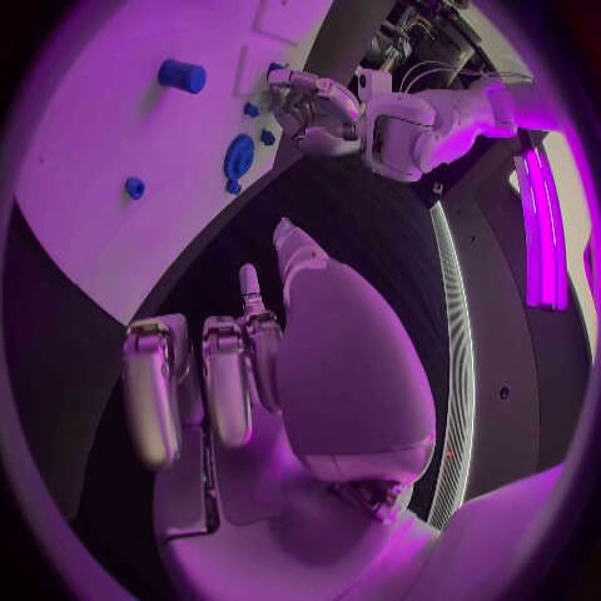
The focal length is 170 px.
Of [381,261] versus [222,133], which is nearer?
[222,133]

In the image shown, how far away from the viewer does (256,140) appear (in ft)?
0.776

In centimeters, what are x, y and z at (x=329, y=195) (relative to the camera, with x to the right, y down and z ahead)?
(21.9, -54.5, 100.6)

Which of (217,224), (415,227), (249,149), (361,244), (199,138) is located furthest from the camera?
(415,227)

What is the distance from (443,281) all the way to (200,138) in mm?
2074

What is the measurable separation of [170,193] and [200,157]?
0.165 feet

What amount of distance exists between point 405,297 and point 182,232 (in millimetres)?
1237

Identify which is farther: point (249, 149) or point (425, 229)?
point (425, 229)

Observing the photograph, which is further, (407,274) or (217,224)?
(407,274)

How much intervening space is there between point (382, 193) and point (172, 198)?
166.0 centimetres

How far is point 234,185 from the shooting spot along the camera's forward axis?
0.241 metres

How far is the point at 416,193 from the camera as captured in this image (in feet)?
5.867

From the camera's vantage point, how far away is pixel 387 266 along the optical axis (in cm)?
103.4

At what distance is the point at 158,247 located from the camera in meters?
0.165

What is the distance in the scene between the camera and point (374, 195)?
1244 millimetres

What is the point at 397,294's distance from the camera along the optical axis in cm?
100.0

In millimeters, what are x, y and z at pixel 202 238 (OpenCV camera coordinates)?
(-172, -90, 271)

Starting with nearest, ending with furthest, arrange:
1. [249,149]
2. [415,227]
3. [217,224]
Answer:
1. [249,149]
2. [217,224]
3. [415,227]

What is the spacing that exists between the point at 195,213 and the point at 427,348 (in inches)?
55.55

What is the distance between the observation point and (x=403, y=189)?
160.5 cm

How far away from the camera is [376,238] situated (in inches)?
41.97

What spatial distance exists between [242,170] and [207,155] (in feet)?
0.233

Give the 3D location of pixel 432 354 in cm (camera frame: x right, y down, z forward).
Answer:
(102.9, 33.4, 99.5)
